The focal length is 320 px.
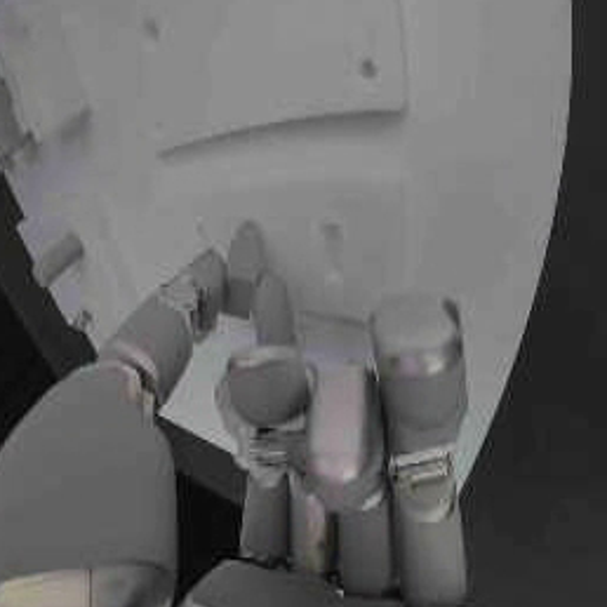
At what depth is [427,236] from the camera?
124 mm

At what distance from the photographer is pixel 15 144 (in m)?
0.151

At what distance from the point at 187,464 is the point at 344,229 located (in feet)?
1.390

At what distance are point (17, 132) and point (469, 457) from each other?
32.5 cm

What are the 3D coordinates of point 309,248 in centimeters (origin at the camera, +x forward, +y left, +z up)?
(13.2, -0.3, 1.8)

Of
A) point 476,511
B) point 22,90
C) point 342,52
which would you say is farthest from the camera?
point 476,511

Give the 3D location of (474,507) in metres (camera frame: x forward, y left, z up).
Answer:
(0.196, -0.126, -0.107)

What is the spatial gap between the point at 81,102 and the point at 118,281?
0.100 meters

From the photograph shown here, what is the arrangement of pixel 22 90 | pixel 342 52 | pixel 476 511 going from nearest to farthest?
1. pixel 342 52
2. pixel 22 90
3. pixel 476 511

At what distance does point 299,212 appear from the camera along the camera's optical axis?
0.410ft

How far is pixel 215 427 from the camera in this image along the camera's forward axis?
286mm

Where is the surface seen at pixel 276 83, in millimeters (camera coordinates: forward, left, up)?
(106, 7, 61)

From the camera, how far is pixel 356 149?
4.60 inches

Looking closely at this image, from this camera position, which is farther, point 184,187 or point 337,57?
point 184,187

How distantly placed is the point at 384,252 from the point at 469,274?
1.45 inches

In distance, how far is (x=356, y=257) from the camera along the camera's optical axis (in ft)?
0.409

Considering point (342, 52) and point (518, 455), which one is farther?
point (518, 455)

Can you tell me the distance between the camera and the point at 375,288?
0.418 ft

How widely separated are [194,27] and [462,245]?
0.387 ft

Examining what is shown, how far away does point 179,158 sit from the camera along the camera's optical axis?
0.145 m

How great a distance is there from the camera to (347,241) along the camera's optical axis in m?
0.123

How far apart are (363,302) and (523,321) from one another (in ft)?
0.223

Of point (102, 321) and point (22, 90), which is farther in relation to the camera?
point (102, 321)
